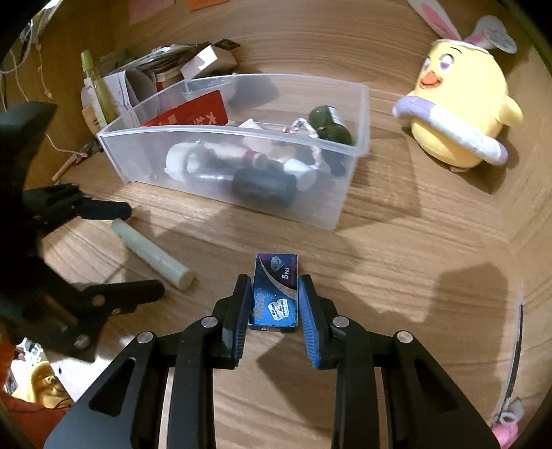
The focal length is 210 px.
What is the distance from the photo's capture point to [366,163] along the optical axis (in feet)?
0.675

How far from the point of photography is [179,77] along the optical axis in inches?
10.93

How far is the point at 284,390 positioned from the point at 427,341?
0.095 m

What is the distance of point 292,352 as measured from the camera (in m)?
0.106

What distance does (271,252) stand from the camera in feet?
0.487

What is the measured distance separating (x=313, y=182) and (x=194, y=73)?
30.8cm

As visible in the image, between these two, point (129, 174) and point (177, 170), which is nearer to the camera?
point (177, 170)

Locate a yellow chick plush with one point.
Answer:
(458, 110)

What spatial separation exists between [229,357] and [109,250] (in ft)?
0.556

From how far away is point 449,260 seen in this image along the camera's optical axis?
128mm

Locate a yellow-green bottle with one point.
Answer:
[97,89]

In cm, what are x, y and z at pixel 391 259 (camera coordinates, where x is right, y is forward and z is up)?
(8.7, 13.6, -2.2)

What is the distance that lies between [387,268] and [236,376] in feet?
0.394

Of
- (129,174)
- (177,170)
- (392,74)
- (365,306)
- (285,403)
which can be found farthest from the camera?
(392,74)

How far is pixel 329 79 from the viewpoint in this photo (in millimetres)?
189

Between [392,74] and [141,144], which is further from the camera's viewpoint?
[392,74]

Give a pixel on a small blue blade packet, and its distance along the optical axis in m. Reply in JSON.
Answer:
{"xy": [275, 292], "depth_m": 0.119}

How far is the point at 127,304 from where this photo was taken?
3.91 inches

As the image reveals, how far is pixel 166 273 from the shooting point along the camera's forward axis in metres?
0.130

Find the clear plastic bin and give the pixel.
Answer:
(346, 178)

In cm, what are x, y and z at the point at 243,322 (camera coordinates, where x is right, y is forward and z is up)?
(-1.2, 8.7, -4.1)
